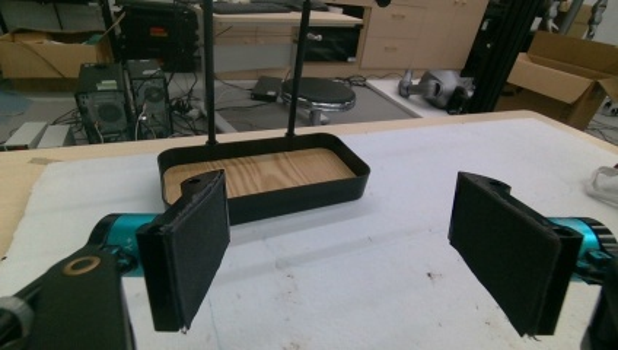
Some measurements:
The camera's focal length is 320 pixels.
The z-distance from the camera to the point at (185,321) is 7.2 cm.
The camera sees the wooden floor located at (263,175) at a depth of 34.8 cm.
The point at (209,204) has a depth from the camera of 8.6 cm.
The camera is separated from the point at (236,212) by 28.3 cm.
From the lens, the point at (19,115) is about 175.1 cm away.
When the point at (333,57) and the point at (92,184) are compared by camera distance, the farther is the point at (333,57).
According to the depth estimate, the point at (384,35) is 288.8 cm from the camera.
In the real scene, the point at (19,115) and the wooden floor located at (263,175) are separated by 212.7 cm, point to point.
